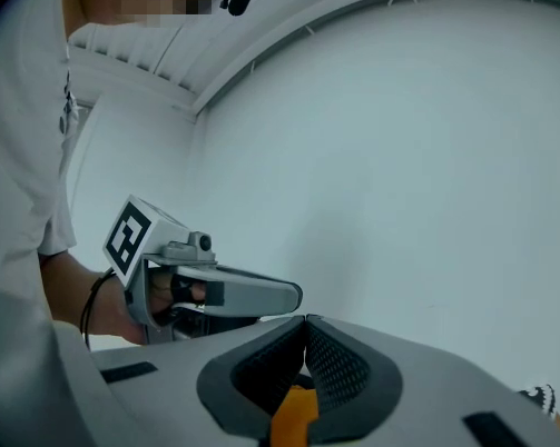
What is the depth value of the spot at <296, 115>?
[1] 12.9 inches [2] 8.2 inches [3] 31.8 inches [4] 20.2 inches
3
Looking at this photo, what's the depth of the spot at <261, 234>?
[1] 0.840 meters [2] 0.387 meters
1
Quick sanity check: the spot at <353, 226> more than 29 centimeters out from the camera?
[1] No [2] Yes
2
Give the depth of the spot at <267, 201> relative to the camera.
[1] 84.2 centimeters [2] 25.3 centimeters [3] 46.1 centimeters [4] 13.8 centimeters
1
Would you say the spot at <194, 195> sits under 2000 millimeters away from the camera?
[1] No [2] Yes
2
